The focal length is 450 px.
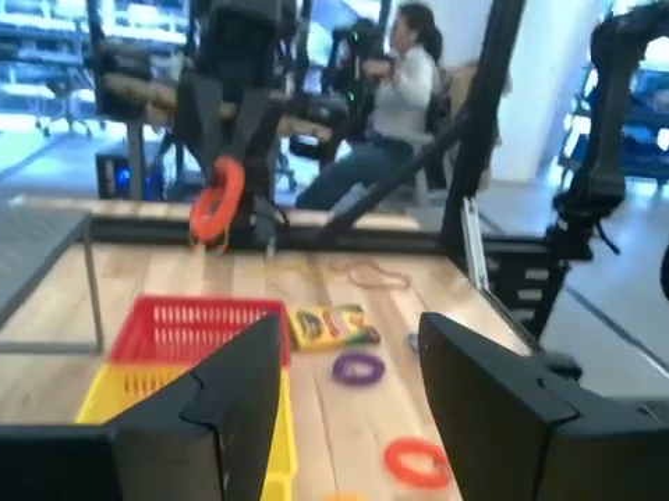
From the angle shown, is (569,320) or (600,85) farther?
(569,320)

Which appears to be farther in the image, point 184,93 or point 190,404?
point 184,93

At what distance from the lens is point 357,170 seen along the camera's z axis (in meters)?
2.257

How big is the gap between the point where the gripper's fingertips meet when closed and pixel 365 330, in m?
0.434

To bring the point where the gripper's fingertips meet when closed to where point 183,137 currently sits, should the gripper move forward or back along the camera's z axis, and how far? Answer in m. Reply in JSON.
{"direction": "forward", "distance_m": 0.218}

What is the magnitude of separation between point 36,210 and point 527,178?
4230 millimetres

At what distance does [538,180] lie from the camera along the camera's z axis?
4.379 metres

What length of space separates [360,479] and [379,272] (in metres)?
0.381

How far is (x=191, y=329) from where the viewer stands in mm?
474

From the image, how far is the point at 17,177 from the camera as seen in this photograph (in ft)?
10.251

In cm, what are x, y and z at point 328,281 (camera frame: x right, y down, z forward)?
(-1.0, 4.6, 66.0)

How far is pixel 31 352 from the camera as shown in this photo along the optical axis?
0.440 metres

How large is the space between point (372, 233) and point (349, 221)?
78mm

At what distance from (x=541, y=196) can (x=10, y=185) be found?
410.9 cm

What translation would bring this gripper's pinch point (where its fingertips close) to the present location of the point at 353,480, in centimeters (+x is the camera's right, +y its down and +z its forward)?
(0.9, 16.4, 24.8)

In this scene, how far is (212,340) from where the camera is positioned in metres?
0.481

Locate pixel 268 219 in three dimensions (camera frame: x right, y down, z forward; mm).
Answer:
(-111, -52, 751)

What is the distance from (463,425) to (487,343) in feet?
0.053

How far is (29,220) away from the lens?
1.193ft

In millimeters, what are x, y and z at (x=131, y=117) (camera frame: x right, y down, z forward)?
(-154, -101, 336)

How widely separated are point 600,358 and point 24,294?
7.592 ft

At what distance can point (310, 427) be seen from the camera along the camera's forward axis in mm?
402

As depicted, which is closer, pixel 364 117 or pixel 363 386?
pixel 363 386

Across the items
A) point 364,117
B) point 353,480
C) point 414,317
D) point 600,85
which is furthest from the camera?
point 364,117

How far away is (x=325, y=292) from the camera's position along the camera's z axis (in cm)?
62.8

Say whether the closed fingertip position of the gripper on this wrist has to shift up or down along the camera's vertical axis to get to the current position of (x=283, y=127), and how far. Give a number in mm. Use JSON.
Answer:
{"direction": "up", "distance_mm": 118}

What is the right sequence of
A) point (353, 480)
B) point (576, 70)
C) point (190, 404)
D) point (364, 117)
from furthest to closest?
1. point (576, 70)
2. point (364, 117)
3. point (353, 480)
4. point (190, 404)
